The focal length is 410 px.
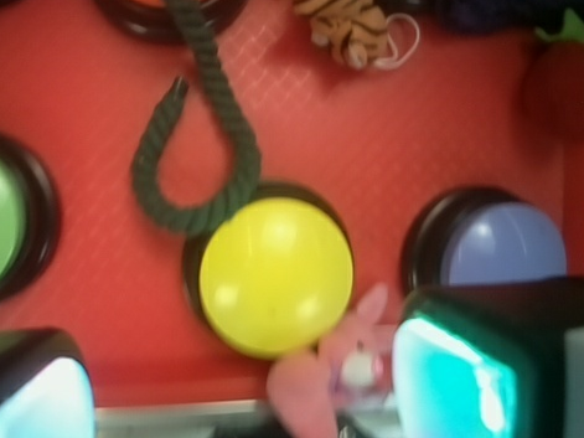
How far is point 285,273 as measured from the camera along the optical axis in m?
0.181

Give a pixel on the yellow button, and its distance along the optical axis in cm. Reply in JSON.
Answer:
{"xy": [275, 274], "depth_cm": 18.0}

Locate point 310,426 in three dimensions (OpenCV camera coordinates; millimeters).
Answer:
(9, 92, 183)

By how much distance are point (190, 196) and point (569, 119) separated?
201 millimetres

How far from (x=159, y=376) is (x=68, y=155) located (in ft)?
0.390

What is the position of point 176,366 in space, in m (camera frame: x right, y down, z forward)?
(-0.058, 0.076, 0.205)

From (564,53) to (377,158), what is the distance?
0.114 metres

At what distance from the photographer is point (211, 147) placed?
202 millimetres

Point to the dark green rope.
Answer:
[226, 112]

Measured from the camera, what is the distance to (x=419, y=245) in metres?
0.221

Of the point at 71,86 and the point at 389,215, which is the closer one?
the point at 71,86

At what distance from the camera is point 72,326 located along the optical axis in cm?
19.2

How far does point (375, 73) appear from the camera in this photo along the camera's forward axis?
220 millimetres

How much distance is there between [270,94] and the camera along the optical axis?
20.7cm

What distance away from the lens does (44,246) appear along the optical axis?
0.178 metres

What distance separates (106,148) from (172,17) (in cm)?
6.9

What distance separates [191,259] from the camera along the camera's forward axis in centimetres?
18.3
